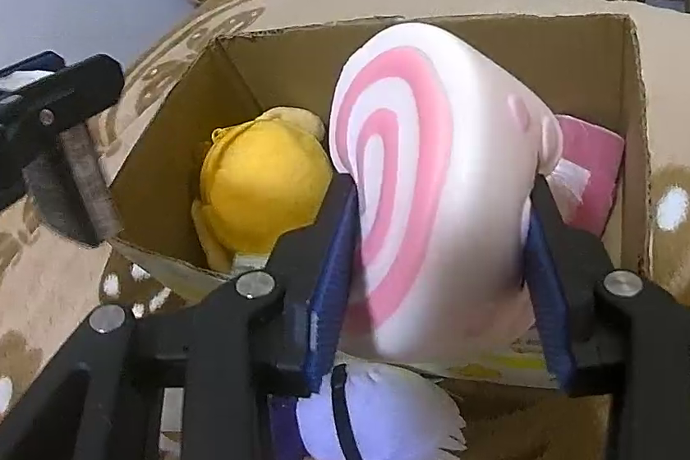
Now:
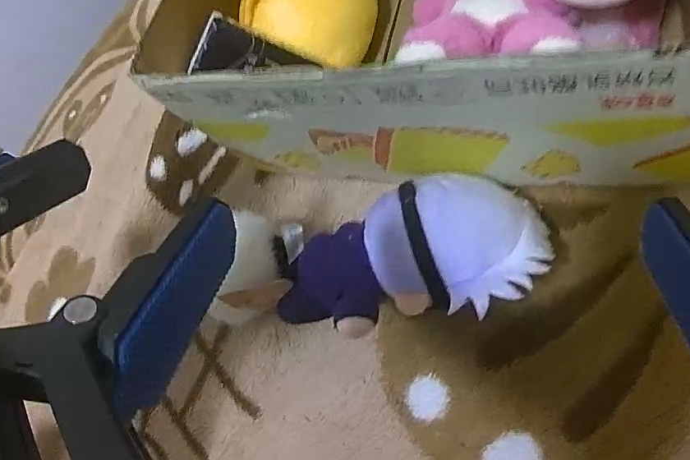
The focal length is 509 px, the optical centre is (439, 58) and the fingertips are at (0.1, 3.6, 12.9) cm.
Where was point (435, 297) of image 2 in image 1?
out of view
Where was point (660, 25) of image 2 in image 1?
[602, 233]
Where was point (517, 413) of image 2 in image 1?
out of view
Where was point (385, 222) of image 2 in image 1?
[315, 403]
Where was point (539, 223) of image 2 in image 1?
[456, 417]
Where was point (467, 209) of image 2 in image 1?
[390, 401]
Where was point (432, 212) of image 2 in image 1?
[358, 401]
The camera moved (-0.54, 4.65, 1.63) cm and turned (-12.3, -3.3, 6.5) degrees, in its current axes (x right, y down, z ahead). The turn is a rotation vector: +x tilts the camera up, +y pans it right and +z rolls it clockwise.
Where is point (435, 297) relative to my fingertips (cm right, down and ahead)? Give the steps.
In image 1: out of view, so can't triangulate
Depth ≈ 16.7 cm
Right of the camera ≈ -0.1 cm
Down from the camera ≈ 8.5 cm
From the fingertips = (right, down, depth) − fingertips = (-0.1, 8.5, 16.7) − (0.1, 3.6, 12.9) = (-0.2, 4.9, 3.8) cm
Is that point where the fingertips would close? no
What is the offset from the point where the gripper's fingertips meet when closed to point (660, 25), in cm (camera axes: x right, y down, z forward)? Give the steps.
In image 1: (602, 233)
Lens distortion: too large to triangulate
Depth ≈ 23.0 cm
Right of the camera ≈ 10.8 cm
Down from the camera ≈ -1.6 cm
From the fingertips = (right, down, depth) − fingertips = (10.8, -1.6, 23.0) − (0.1, 3.6, 12.9) = (10.7, -5.2, 10.1) cm
Is that point where the fingertips would close? no
